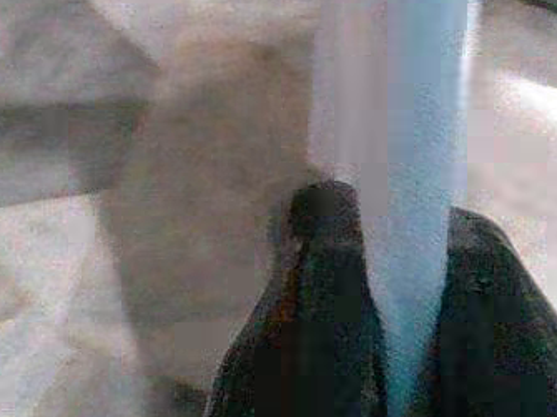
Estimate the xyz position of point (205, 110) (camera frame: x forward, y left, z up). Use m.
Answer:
(0.846, 0.090, 0.122)

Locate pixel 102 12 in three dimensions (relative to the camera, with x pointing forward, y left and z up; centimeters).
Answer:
(90.3, 23.3, 26.0)

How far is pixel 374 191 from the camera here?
0.066m

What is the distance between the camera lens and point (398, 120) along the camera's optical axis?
0.065m

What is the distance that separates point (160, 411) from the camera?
67.1 centimetres

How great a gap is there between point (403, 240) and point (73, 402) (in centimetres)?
66.8

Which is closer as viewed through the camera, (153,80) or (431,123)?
(431,123)

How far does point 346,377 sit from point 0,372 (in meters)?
0.698

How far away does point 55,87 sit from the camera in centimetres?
85.3

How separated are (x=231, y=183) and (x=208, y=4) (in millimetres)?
277

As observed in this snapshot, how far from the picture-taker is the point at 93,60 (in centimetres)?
87.0

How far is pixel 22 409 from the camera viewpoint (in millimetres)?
667

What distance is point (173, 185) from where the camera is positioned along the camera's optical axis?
0.803 meters

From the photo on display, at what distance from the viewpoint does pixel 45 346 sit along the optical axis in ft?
2.287

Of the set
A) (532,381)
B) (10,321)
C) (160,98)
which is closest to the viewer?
(532,381)

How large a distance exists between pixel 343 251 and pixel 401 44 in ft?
0.071

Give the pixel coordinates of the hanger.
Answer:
(404, 240)

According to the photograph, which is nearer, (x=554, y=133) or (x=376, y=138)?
(x=376, y=138)
